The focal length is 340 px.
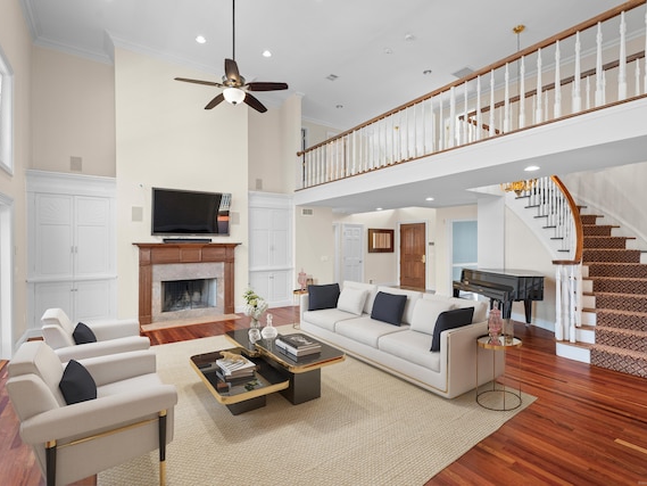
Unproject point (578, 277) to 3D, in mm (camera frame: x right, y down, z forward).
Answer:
(3260, 437, 4425)

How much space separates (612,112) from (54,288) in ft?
24.7

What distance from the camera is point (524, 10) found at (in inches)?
199

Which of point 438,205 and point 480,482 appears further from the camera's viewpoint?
point 438,205

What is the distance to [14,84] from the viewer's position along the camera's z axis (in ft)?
13.7

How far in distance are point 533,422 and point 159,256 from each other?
230 inches

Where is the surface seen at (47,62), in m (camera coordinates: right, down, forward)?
(-4.70, -3.07, 5.59)

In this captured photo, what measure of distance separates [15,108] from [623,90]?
6817mm

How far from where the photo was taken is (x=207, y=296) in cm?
693

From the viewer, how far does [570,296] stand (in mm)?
4434

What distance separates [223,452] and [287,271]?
219 inches

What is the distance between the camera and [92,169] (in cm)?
599

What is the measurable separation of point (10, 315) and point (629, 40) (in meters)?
9.89

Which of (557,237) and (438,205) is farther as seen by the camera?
(438,205)

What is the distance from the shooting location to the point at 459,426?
108 inches

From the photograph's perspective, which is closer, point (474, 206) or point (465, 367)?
point (465, 367)

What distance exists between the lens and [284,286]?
7859mm

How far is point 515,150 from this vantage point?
3755mm

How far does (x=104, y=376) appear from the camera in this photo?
2517 mm

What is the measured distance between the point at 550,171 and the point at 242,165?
5.36 meters

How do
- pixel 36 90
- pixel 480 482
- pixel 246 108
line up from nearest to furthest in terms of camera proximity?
pixel 480 482 < pixel 36 90 < pixel 246 108

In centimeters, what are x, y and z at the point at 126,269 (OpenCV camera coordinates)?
(-344, 46, 577)

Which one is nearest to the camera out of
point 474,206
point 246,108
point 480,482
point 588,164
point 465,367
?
point 480,482
